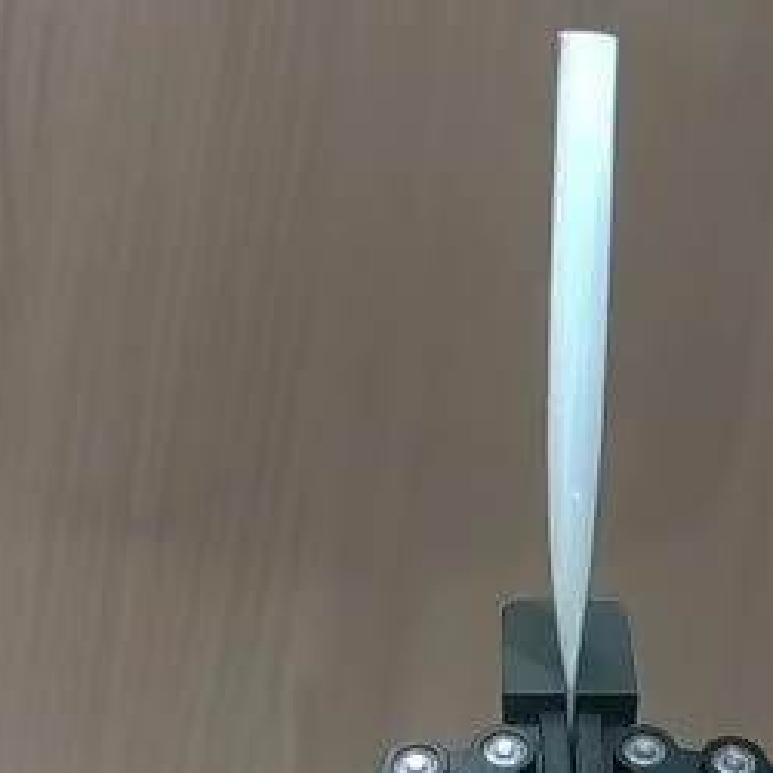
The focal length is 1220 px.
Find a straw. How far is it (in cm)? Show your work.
Location: (583, 355)
Opposite edges: (564, 685), (589, 32)
Size in the image = √((589 − 564)² + (685 − 32)²) = 653 px
Actual size ≈ 8.6 cm
Depth = focal length × actual size ÷ size in the image = 1220 × 8.6 ÷ 653 = 16.1 cm
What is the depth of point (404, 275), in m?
0.418
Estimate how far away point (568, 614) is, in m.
0.165
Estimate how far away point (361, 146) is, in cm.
39.6
